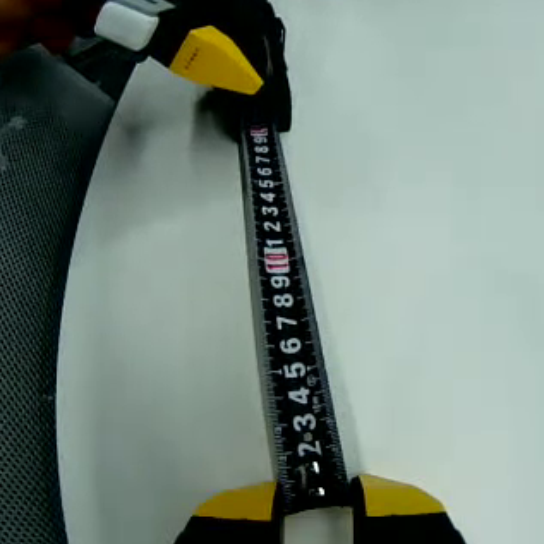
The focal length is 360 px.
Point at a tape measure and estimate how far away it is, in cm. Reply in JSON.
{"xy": [313, 481], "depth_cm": 11.0}
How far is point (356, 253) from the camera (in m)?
0.169
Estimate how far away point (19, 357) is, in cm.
15.5
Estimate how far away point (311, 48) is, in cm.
26.5
